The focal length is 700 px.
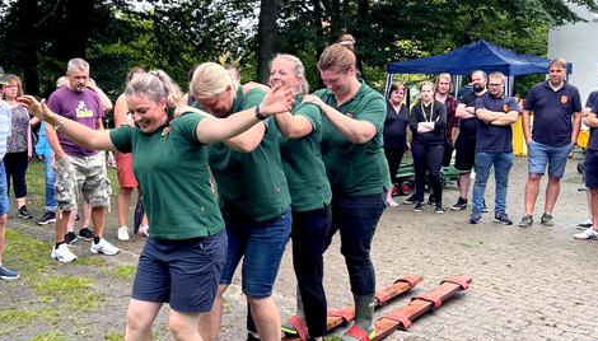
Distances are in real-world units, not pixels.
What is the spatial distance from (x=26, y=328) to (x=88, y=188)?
2.47m

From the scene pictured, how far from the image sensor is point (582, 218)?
9949 mm

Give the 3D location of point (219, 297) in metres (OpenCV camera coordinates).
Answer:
(-0.46, 0.72, 3.96)

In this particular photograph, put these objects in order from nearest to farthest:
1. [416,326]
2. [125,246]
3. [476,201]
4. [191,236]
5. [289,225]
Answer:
[191,236] < [289,225] < [416,326] < [125,246] < [476,201]

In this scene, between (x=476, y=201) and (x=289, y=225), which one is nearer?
(x=289, y=225)

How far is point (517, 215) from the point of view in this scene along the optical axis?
33.2ft

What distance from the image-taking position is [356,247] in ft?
15.1

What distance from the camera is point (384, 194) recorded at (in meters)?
4.72

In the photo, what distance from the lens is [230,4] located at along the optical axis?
1920 cm

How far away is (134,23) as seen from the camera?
16900mm

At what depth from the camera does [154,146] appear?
340 cm

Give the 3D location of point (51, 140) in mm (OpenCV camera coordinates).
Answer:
(-2367, -286, 6507)

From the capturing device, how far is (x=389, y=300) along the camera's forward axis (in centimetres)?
581

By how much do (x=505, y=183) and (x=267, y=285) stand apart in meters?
6.40

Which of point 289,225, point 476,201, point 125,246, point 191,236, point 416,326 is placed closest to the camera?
point 191,236

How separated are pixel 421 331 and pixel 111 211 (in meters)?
5.91

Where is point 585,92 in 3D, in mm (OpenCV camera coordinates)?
(9051, -2474, 23000)

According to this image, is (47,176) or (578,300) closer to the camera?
(578,300)

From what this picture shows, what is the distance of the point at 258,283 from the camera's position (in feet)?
12.9

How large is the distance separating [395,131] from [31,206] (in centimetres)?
528

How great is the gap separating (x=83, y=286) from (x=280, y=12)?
1387 cm

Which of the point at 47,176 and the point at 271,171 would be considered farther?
the point at 47,176

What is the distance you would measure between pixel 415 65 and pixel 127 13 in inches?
276
